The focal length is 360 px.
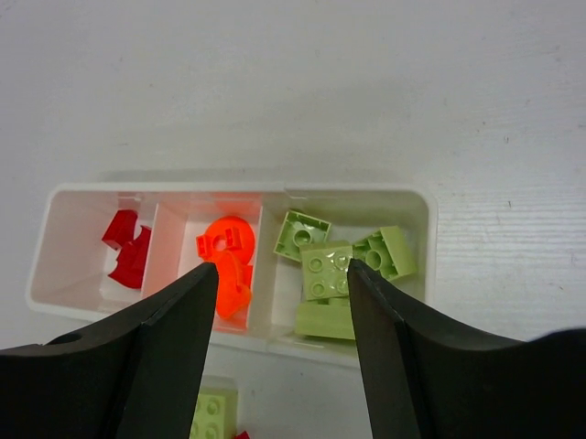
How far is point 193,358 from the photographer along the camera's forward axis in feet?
0.371

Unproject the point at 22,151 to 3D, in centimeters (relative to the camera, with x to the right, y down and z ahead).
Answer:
(-30.6, -8.0, 40.2)

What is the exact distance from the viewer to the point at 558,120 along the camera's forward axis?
0.767ft

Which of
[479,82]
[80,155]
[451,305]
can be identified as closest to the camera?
[451,305]

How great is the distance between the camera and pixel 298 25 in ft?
1.038

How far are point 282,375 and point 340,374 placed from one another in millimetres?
42

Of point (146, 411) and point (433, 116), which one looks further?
point (433, 116)

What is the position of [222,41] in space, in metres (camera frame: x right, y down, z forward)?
(-0.068, -0.171, 0.340)

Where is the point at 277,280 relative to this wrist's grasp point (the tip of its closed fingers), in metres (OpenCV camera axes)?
(-0.007, 0.024, 0.117)

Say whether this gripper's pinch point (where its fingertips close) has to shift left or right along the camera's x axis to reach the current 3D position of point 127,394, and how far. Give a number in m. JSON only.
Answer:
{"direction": "left", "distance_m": 0.028}

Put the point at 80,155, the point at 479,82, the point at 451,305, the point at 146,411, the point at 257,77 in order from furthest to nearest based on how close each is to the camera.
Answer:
the point at 80,155 > the point at 257,77 > the point at 479,82 > the point at 451,305 > the point at 146,411

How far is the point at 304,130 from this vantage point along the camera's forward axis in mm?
292

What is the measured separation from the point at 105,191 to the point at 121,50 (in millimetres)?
204

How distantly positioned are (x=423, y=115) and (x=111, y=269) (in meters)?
0.289

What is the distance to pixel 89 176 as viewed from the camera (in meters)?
0.359

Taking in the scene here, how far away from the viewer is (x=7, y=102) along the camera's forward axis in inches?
16.90

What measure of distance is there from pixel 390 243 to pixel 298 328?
0.252ft

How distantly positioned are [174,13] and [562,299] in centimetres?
41.7

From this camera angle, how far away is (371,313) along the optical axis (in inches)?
4.06

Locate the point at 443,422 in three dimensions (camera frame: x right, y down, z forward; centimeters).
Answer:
(2.5, 3.3, 6.0)

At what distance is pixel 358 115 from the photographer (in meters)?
0.280

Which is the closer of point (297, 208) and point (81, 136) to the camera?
point (297, 208)

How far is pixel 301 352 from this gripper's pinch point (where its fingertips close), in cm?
6.9

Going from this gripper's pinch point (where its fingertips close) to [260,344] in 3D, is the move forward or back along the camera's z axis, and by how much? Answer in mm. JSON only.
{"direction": "forward", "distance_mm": 52}

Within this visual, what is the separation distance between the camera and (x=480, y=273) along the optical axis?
23.0 cm

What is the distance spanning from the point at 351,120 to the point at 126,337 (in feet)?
0.801

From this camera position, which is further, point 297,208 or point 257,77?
point 257,77
